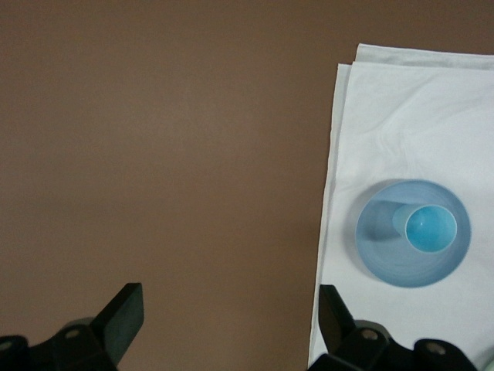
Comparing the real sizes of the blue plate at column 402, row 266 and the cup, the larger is the blue plate.
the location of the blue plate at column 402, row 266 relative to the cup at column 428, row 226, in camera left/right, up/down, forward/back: 2.5 cm left, 7.9 cm down and 3.7 cm forward
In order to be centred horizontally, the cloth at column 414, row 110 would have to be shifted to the left.
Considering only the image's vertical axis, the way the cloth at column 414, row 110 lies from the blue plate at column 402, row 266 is up.
